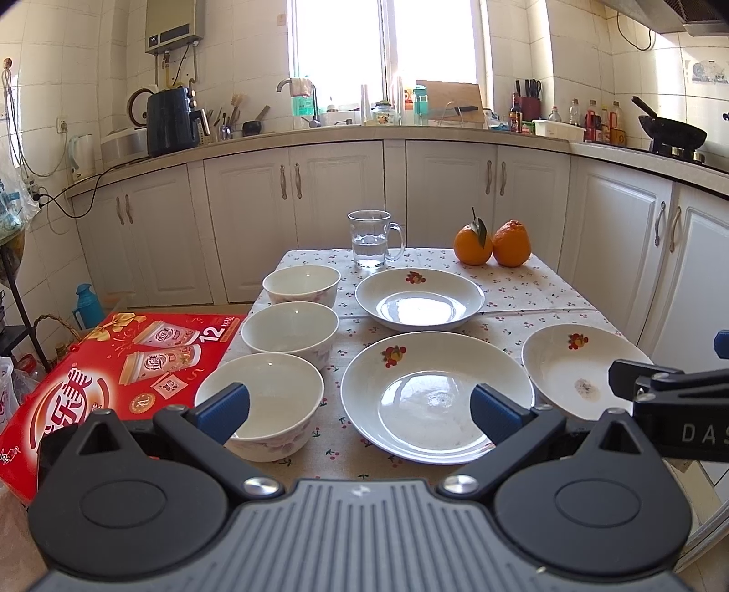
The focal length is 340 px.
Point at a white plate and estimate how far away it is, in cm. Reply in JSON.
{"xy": [403, 298], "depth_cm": 52.0}
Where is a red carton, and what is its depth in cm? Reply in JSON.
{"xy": [137, 364], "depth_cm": 42.6}
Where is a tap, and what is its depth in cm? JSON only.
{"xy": [287, 81], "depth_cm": 130.9}
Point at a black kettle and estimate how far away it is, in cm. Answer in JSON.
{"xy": [173, 112], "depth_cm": 112.3}
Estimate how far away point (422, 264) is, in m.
0.652
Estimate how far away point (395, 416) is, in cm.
30.7
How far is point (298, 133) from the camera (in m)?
1.156
